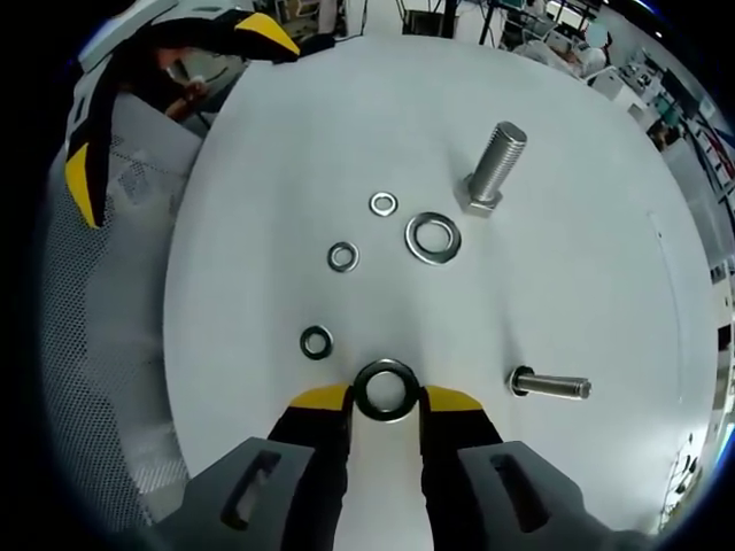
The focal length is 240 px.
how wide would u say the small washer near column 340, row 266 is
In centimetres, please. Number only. 1.9
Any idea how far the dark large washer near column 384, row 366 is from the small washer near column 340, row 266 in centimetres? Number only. 6.2
